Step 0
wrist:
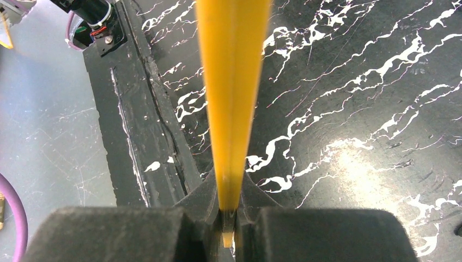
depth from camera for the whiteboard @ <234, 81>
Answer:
around 48 mm
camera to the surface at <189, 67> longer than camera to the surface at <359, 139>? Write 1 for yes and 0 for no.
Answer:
1
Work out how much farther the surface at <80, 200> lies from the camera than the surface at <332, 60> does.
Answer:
around 96 mm
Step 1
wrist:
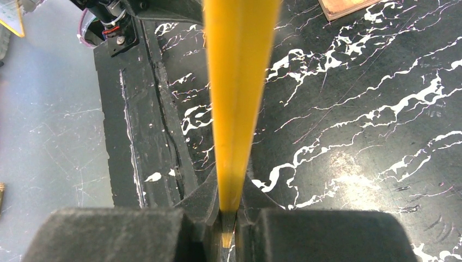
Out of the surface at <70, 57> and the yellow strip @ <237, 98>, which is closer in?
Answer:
the yellow strip @ <237, 98>
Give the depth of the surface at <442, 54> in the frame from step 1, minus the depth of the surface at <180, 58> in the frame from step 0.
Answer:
-132 mm
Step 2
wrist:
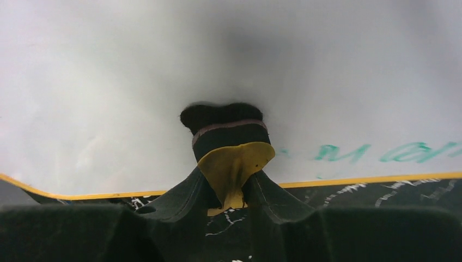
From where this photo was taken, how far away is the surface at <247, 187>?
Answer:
around 120 mm
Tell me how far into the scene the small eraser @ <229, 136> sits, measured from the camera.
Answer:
around 122 mm
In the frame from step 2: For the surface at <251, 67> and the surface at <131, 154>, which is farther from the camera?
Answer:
the surface at <131, 154>
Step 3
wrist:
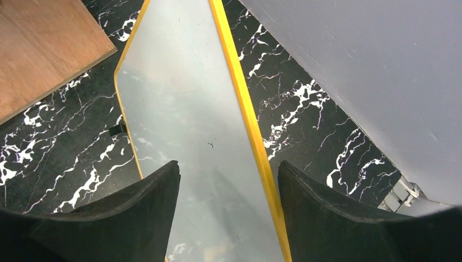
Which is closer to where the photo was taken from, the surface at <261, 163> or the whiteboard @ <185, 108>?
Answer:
the surface at <261, 163>
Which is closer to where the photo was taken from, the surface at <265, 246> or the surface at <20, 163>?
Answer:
the surface at <265, 246>
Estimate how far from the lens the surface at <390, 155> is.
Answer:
around 447 mm
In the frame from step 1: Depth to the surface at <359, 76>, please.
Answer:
around 305 mm
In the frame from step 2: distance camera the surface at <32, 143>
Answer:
around 167 mm
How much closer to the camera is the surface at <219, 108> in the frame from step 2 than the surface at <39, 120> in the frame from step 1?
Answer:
380 mm
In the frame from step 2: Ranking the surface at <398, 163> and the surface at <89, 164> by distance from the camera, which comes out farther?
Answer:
the surface at <89, 164>
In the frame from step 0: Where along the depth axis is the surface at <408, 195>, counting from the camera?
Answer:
around 246 mm
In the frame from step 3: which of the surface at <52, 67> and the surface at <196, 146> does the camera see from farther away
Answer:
the surface at <52, 67>
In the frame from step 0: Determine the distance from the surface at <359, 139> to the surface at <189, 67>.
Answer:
around 280 mm
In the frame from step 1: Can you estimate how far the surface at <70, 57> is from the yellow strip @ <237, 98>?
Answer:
around 635 mm
